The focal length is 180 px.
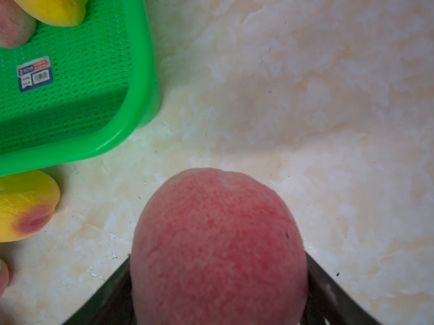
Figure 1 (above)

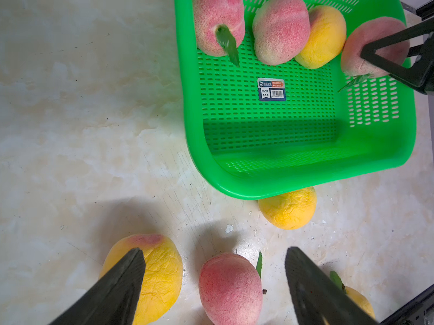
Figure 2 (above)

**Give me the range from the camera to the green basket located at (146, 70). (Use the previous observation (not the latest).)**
13.2 centimetres

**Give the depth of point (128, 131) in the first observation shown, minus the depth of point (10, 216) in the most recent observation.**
-3.2 centimetres

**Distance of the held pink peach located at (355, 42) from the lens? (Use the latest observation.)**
25.9 centimetres

